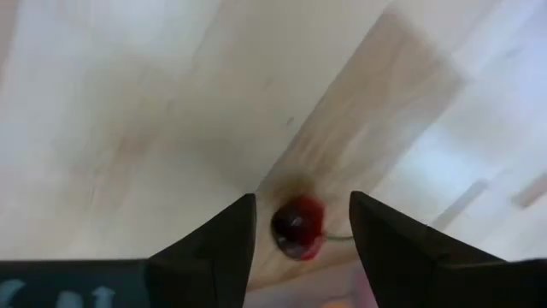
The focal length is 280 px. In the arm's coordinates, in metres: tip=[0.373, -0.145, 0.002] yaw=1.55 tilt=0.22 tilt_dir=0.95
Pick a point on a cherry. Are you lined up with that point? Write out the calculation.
Cherry: pixel (297, 228)
Going straight down, the gripper lands at: (294, 187)
Offset right in the picture: about -0.001 m
Offset up in the picture: about -0.015 m
Picture right, in the arm's axes = (cos(yaw), sin(yaw)) = (cos(1.55), sin(1.55)) = (0.021, 1.000)
Picture up, in the arm's axes = (-sin(yaw), cos(yaw)) = (-1.000, 0.021)
Move = offset right * picture right + offset up * picture up = -0.001 * (0.021, 1.000) + (-0.015) * (-1.000, 0.021) = (0.015, -0.001) m
Goal = tip + move = (0.373, -0.145) + (0.015, -0.001) = (0.388, -0.146) m
Distance to move = sqrt(0.015^2 + (-0.001)^2) = 0.015 m
Lined up (within 0.02 m)? 0.015 < 0.02, so yes
